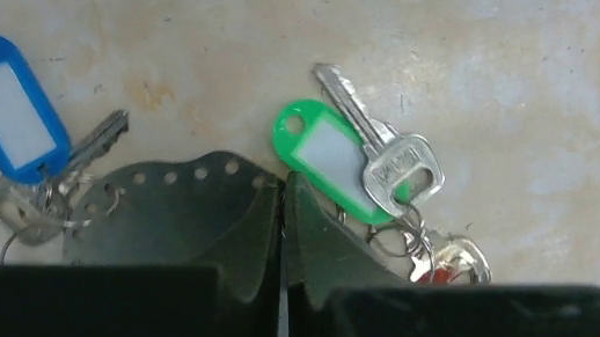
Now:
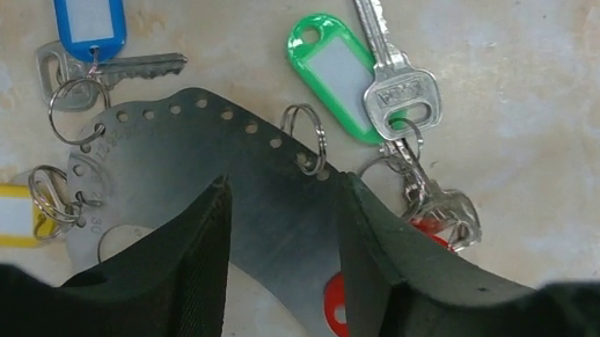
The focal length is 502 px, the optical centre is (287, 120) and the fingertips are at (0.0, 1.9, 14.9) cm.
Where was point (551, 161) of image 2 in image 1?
[585, 215]
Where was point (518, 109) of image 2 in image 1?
[549, 165]
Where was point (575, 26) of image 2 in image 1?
out of view
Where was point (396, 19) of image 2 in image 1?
[425, 80]
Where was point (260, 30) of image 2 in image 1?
[280, 98]
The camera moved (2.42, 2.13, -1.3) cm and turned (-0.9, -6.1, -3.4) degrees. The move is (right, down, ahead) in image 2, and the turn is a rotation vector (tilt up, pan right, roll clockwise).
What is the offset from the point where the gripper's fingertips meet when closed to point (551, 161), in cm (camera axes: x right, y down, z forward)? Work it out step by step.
Same point in image 1: (585, 215)
Lens distortion: small
Without the rotation = (585, 215) rotated by (0.9, 6.1, 3.4) degrees = (655, 234)
Shift in x = 655 - 551 = 104 px
Pixels from centre = 655 - 287 = 368 px
Depth = (focal length * move right - pixels from centre * move ahead) / shift = (502 * 2.42 - 368 * (-1.3)) / 104 = (1214.84 - (-478.4)) / 104 = 1693.24 / 104 = 16.3 cm
Right of the camera = (x - centre x) * depth / focal length = (551 - 287) * 16.3 / 502 = 8.6 cm
Down from the camera = (y - centre y) * depth / focal length = (161 - 120) * 16.3 / 502 = 1.3 cm
From the fingertips = (right, down, depth) - fingertips = (8.6, 1.3, 16.3) - (0.0, 1.9, 14.9) = (8.6, -0.6, 1.4) cm
If I closed now, would that point be between the fingertips? no
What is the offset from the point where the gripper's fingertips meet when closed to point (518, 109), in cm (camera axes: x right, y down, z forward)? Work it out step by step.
Same point in image 1: (549, 165)
Lens distortion: small
Without the rotation = (549, 165) rotated by (0.9, 6.1, 3.4) degrees = (618, 178)
Shift in x = 618 - 518 = 100 px
Pixels from centre = 618 - 287 = 331 px
Depth = (focal length * move right - pixels from centre * move ahead) / shift = (502 * 2.42 - 331 * (-1.3)) / 100 = (1214.84 - (-430.3)) / 100 = 1645.14 / 100 = 16.5 cm
Right of the camera = (x - centre x) * depth / focal length = (518 - 287) * 16.5 / 502 = 7.6 cm
Down from the camera = (y - centre y) * depth / focal length = (109 - 120) * 16.5 / 502 = -0.4 cm
From the fingertips = (right, down, depth) - fingertips = (7.6, -0.4, 16.5) - (0.0, 1.9, 14.9) = (7.6, -2.3, 1.6) cm
If I closed now, would that point be between the fingertips? no
